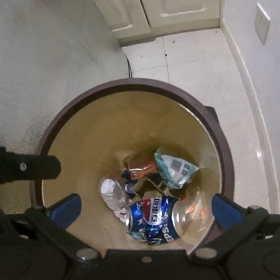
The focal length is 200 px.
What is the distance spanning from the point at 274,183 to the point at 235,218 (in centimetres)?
60.7

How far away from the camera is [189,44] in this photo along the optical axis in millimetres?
878

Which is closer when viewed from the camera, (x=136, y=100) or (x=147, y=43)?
(x=136, y=100)

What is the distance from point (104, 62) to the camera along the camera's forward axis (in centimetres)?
67.2

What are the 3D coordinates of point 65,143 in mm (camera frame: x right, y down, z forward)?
(-109, 5, 284)

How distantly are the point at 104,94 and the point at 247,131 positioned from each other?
2.029 feet

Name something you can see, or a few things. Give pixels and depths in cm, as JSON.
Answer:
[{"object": "crushed blue Pepsi can", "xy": [158, 219], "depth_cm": 33.1}, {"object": "round bin", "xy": [221, 153], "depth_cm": 19.2}, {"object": "barcode", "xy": [175, 169], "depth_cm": 33.5}, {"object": "white crumpled wad", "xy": [112, 193], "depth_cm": 37.0}]

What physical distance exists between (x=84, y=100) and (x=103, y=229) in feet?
0.740

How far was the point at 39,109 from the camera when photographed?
0.365 m

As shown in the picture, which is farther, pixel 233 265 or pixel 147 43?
pixel 147 43

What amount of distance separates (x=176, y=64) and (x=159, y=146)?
61.2cm

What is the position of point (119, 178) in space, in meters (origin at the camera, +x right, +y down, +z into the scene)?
(-0.041, 0.077, 0.403)

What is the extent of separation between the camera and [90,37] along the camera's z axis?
1.951 feet

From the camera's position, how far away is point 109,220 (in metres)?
0.373

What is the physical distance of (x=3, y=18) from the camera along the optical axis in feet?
0.867

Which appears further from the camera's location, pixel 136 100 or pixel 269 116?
pixel 269 116

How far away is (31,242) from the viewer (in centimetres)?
5.6

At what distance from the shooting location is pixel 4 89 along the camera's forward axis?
0.281 meters
